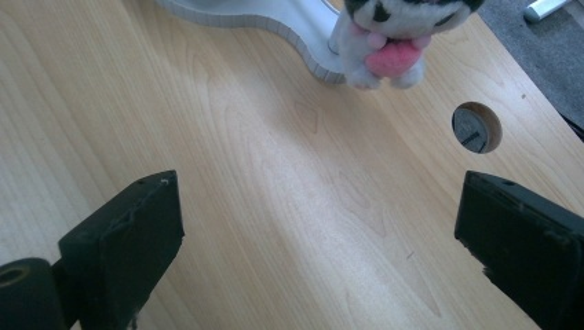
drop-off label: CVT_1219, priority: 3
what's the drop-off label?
CVT_1219
Note to self: check how much farther point 59,79 is from the camera than point 99,308. (in inches)
6.6 in
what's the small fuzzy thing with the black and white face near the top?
A small plush toy
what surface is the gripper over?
It's over a light wood-grain tabletop.
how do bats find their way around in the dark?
Most bats use echolocation, making high-pitched calls and listening for the echoes.
The tabletop at 262,206 and point 28,129: distance? (in inches)
7.1 in
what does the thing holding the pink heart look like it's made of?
It looks like soft, fuzzy plush fabric.
